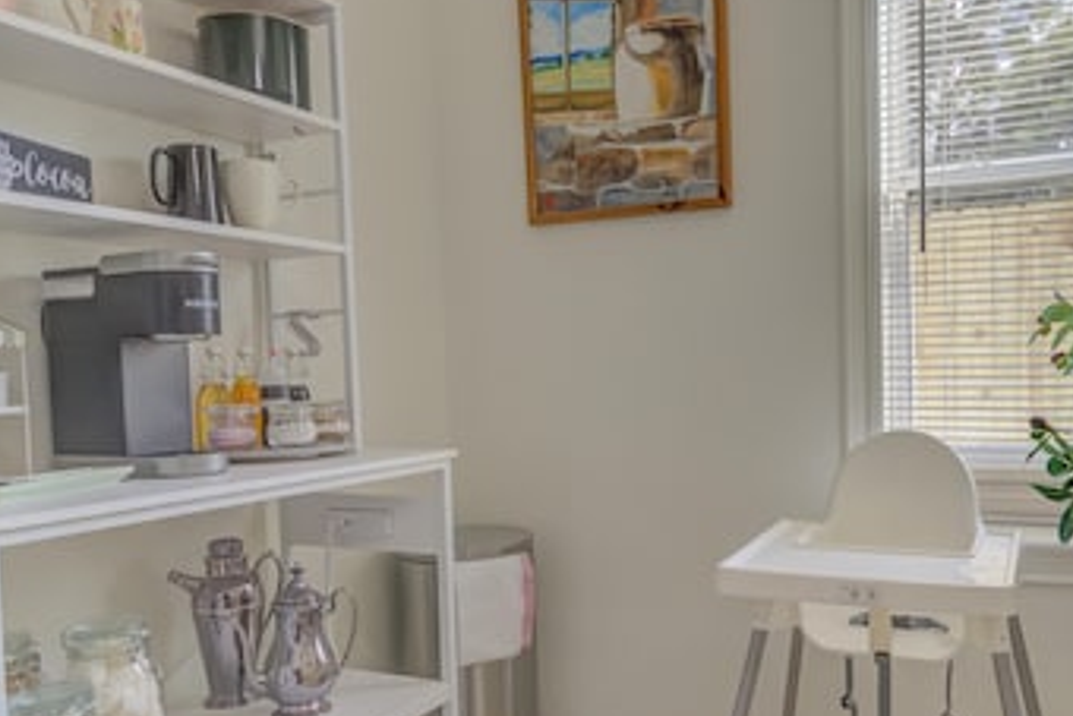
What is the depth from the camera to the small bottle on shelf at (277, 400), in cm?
157.5
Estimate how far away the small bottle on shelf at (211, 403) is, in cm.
149.0
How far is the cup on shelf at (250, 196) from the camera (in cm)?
158.6
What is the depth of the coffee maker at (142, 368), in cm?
135.8
